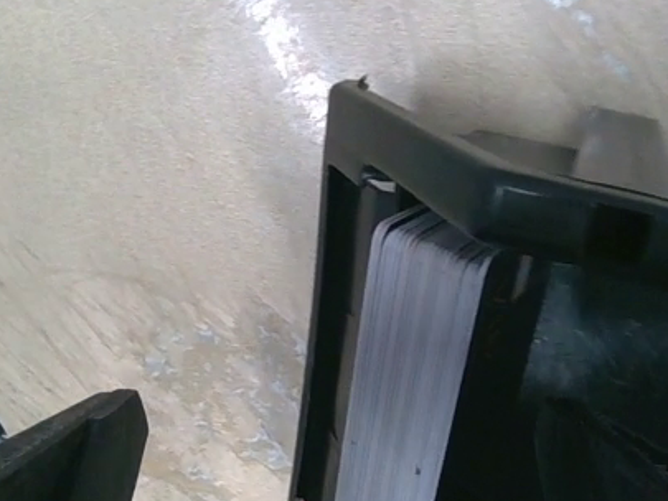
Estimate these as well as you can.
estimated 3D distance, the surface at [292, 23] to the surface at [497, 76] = 2.0 in
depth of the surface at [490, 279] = 4.6 in
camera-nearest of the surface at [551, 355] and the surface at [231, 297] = The surface at [551, 355]
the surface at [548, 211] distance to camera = 3.4 in
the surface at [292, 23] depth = 6.8 in
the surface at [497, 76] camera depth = 6.3 in
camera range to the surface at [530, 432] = 7.1 in
